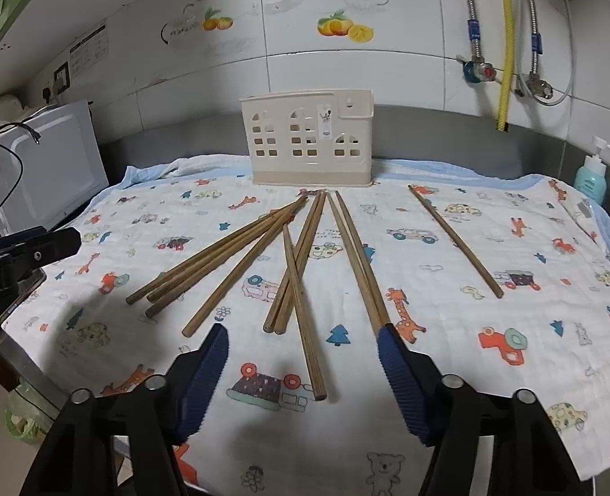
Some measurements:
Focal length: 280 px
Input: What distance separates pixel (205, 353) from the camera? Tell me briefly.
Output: About 3.5in from the camera.
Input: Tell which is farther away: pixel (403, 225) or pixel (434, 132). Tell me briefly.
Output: Pixel (434, 132), it's more distant.
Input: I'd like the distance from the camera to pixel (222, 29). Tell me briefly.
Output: Somewhere near 15.8in.
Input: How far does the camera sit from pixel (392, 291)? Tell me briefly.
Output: Maybe 8.6in.
